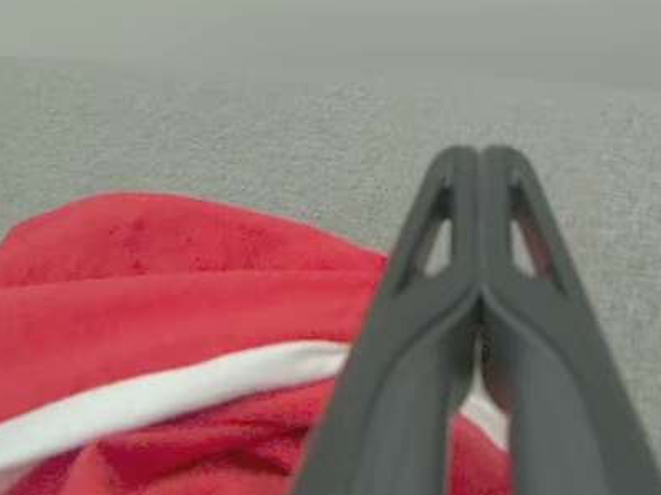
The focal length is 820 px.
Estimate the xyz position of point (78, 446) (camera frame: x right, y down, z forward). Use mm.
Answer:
(-37, 30, 138)

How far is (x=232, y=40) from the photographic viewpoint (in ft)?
2.621

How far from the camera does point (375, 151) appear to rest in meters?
0.322

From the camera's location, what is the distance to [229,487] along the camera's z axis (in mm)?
138

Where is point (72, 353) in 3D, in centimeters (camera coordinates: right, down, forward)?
(-4.5, 1.8, 15.8)

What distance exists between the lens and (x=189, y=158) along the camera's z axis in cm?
35.4

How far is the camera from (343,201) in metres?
0.300

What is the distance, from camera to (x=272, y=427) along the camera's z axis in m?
0.139

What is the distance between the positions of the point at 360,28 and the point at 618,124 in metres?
0.436

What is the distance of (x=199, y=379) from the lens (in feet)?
0.460

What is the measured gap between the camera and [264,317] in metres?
0.154

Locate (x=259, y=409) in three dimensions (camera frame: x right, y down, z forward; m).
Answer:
(-0.011, 0.026, 0.140)

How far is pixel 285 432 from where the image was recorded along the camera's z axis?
0.141 m
